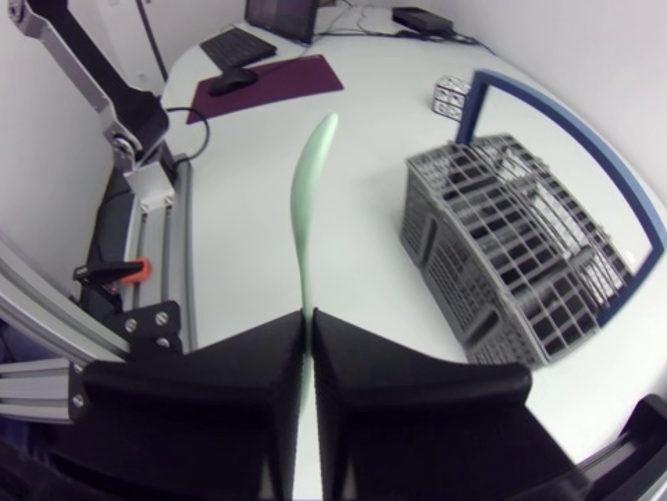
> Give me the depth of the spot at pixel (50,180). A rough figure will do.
That's 116 cm.
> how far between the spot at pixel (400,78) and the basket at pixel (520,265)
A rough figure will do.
They're about 58 cm apart.
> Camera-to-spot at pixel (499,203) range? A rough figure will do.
25 cm, roughly.
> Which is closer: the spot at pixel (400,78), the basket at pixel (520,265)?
The basket at pixel (520,265) is closer to the camera.
